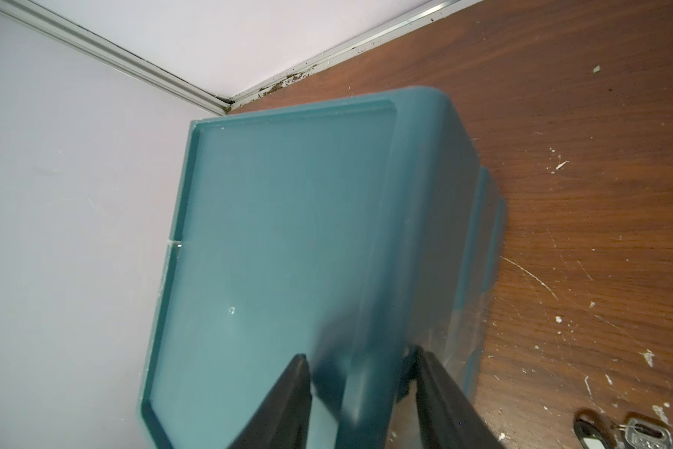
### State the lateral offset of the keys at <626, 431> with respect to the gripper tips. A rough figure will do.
21 cm to the right

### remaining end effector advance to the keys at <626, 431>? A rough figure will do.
5 cm

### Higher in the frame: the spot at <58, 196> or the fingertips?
the spot at <58, 196>

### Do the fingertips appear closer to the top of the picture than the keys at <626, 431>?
yes

